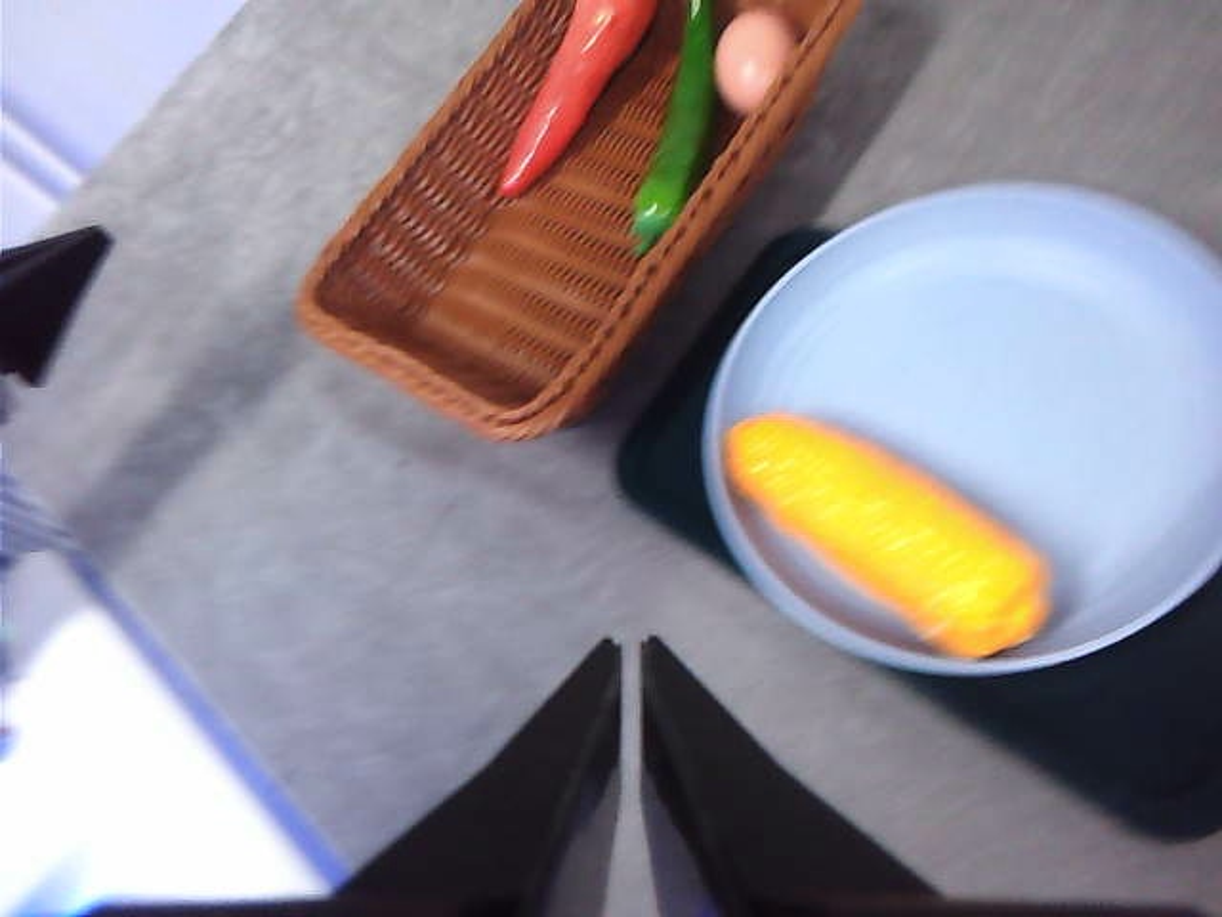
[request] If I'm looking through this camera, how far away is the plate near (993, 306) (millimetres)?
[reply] About 362 millimetres from the camera.
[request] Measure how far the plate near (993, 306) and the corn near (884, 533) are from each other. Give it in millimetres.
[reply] Approximately 127 millimetres.
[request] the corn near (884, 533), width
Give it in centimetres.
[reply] Somewhere near 4.8 centimetres.
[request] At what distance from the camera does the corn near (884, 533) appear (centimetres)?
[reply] I'd estimate 29.9 centimetres.
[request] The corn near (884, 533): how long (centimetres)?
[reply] I'd guess 12.8 centimetres.
